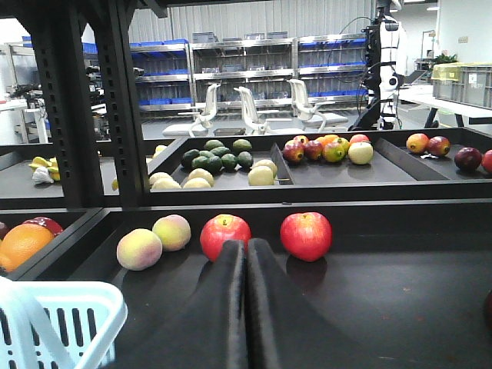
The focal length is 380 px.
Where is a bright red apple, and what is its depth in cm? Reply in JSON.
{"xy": [225, 234], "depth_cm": 70.0}
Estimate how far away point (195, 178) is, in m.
1.033
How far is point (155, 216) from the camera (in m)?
0.849
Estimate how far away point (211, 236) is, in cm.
70.6
